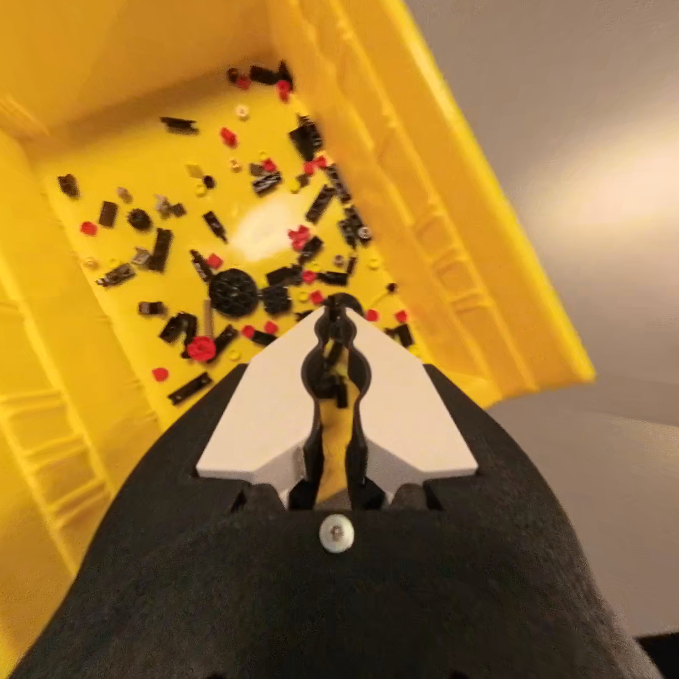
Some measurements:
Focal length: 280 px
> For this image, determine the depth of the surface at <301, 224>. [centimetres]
Estimated at 19.4 cm.
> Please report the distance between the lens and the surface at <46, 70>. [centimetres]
It's roughly 16.2 cm from the lens.
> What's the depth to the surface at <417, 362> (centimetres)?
That's 9.7 cm.
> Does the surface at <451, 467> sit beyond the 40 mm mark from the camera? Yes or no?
yes
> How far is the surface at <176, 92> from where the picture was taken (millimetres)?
I'd say 197 mm.
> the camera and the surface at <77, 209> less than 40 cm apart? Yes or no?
yes
